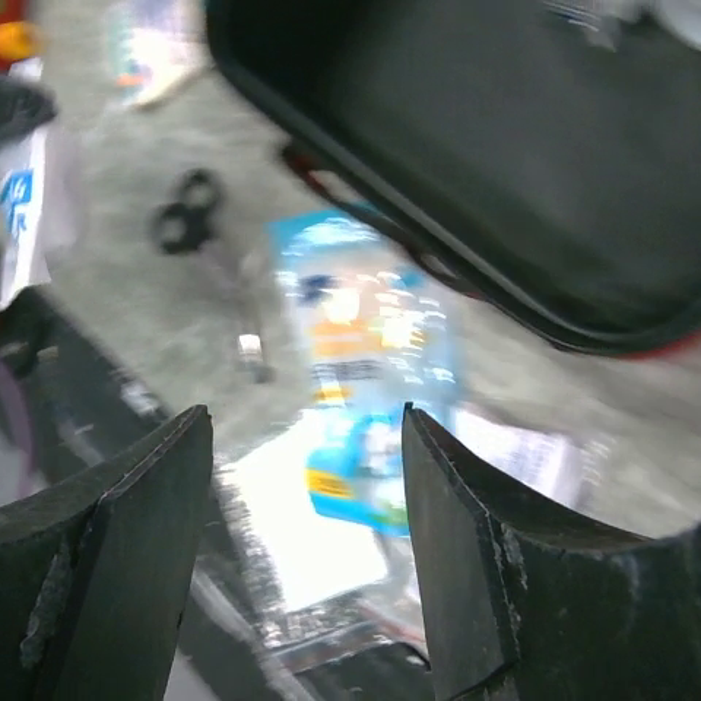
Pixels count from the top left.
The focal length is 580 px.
What direction, left or right, puts the gripper in line with the scissors at x=180, y=230?
A) left B) right
=> A) left
depth from camera for the scissors at x=180, y=230
A) 377 mm B) 612 mm
=> A) 377 mm
